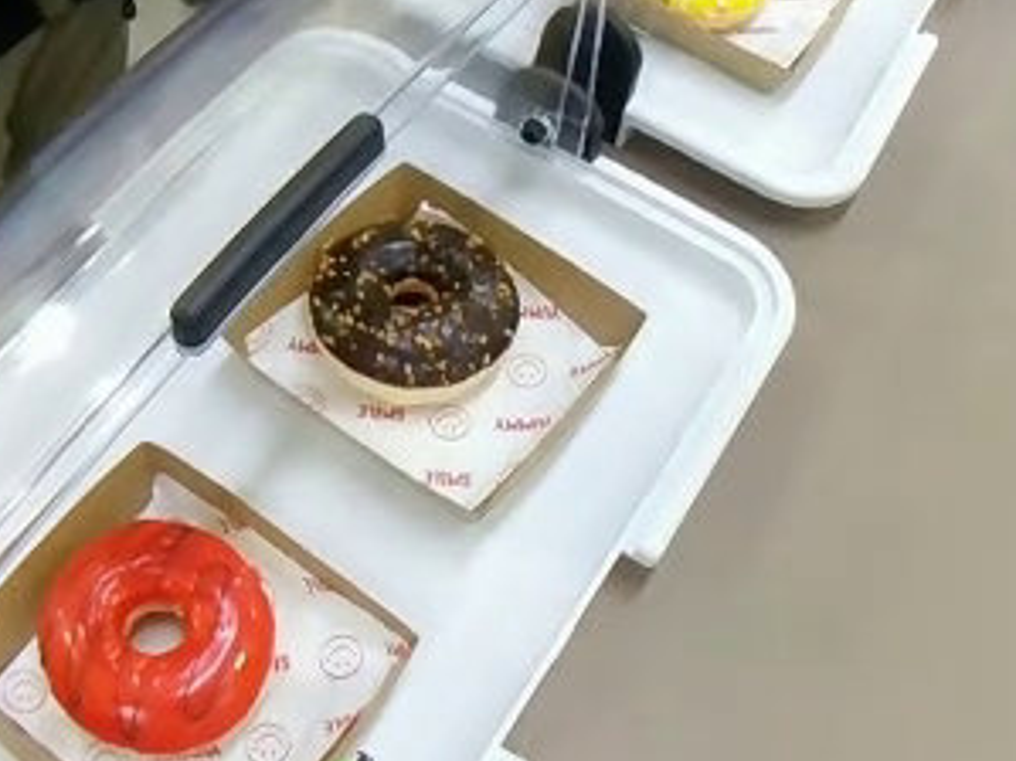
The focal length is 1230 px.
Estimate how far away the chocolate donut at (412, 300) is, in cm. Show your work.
Actual size ~ 9.2 cm
Opposite edges: (313, 326), (517, 292)
Size in the image = sqrt((517 - 313)**2 + (326 - 292)**2) = 207 px
Depth = focal length * actual size / size in the image = 1230 * 9.2 / 207 = 54.7 cm
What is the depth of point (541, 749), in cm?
48.0
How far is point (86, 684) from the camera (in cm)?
41.6
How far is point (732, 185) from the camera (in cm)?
64.6
